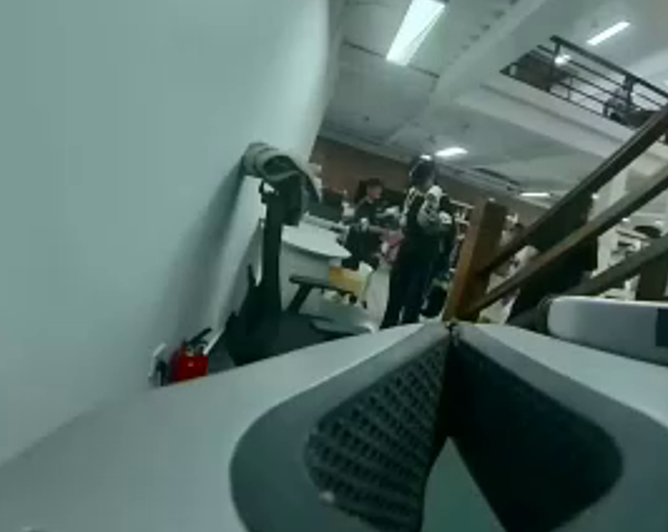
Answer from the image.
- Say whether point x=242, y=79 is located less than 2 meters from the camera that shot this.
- Yep.
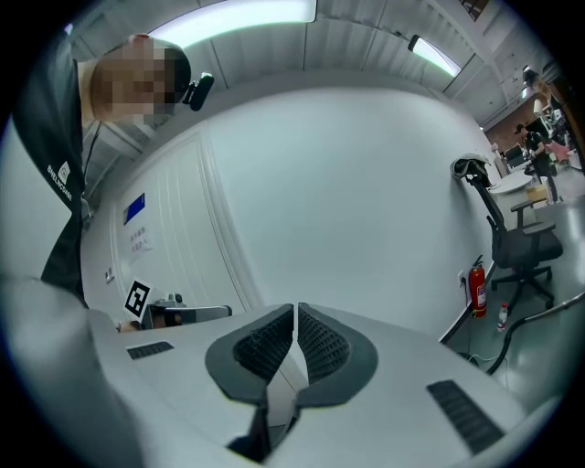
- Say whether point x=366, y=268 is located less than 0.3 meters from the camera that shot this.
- Nope.
